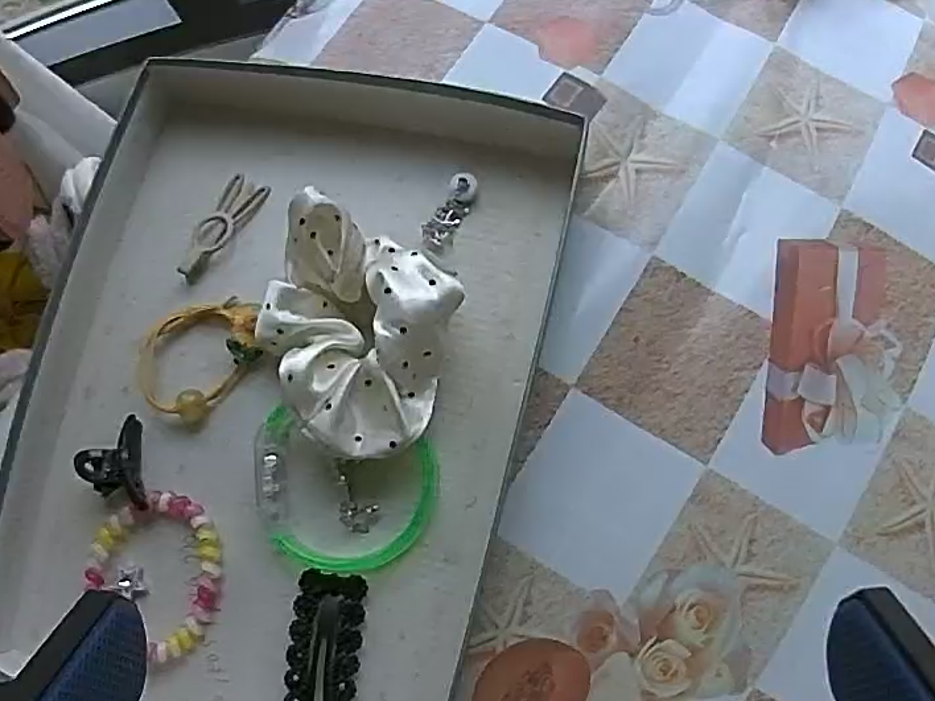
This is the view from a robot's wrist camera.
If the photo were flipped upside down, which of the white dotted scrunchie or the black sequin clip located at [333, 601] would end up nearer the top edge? the black sequin clip
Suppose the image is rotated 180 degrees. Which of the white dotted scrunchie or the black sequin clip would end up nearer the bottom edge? the white dotted scrunchie
